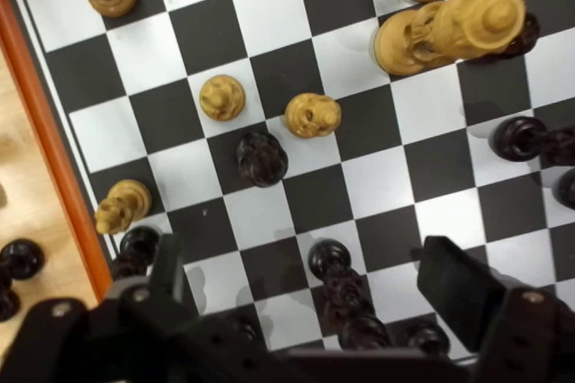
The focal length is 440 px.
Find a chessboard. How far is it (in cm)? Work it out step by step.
Location: (403, 179)
Opposite edges: (53, 175), (559, 175)
Span in pixels = 559 − 53 = 506 px
True span ≈ 33.0 cm
Distance = focal length × true span ÷ span in pixels = 440 × 33.0 ÷ 506 = 28.7 cm
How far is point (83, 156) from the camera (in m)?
0.287
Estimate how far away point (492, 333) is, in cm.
9.2
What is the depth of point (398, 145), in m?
0.276
